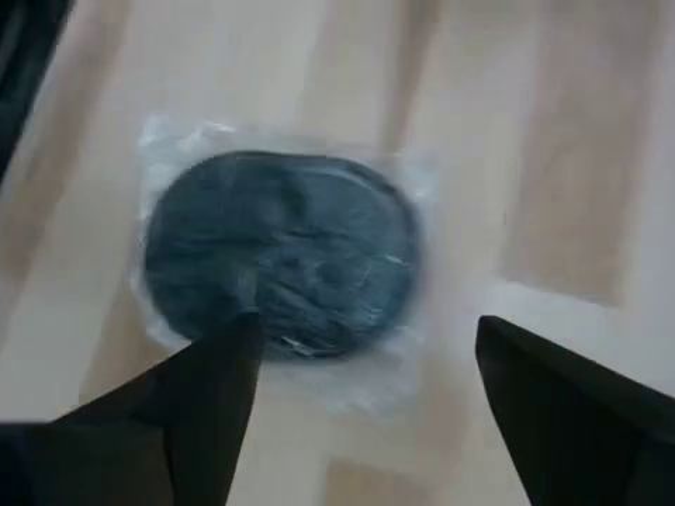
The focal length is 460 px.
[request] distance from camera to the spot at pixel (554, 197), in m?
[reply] 0.170 m
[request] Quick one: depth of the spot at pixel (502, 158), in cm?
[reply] 17.1 cm
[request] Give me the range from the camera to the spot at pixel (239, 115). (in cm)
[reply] 16.9 cm
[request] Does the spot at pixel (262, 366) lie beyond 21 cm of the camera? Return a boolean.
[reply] false
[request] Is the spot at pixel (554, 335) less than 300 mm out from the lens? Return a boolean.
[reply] true
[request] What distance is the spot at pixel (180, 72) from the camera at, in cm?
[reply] 17.1 cm
